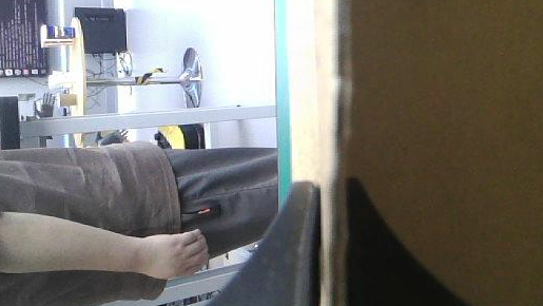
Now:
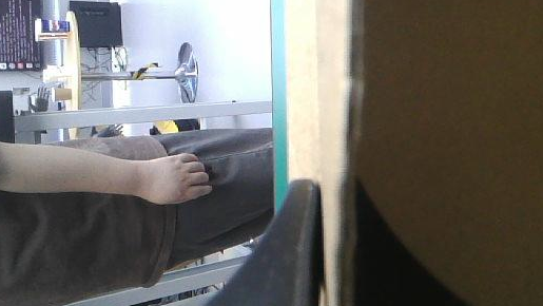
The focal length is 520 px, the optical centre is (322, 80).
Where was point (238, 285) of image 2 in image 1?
on the gripper
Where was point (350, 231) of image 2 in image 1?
on the gripper
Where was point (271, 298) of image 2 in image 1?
on the gripper
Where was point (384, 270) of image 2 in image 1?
on the gripper
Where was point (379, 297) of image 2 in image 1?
on the gripper
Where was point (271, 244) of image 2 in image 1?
on the gripper
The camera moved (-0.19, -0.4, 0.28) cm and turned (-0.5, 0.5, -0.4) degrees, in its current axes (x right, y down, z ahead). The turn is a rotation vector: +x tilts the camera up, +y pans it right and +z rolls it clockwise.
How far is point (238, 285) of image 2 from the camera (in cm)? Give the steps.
Match in image 1: it moves with the camera, so can't triangulate
Depth ~ 7.6 cm
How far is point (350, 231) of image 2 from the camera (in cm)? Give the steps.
Match in image 1: it moves with the camera, so can't triangulate
Depth ~ 9.2 cm
